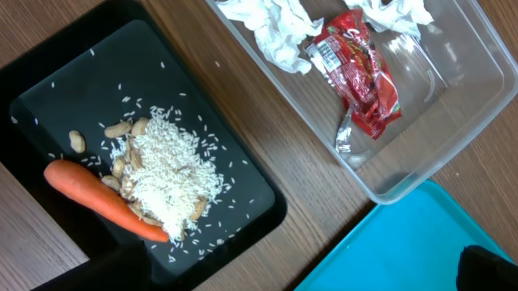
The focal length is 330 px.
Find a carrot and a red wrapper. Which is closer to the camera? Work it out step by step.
Carrot: pixel (71, 178), depth ≈ 30.8 cm
Red wrapper: pixel (342, 52), depth ≈ 34.7 cm
Depths: 30.8 < 34.7
Closer: carrot
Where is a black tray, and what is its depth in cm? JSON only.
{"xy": [107, 60], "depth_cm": 33.0}
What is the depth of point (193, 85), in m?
0.346
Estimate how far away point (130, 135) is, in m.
0.336
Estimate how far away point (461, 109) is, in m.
0.399
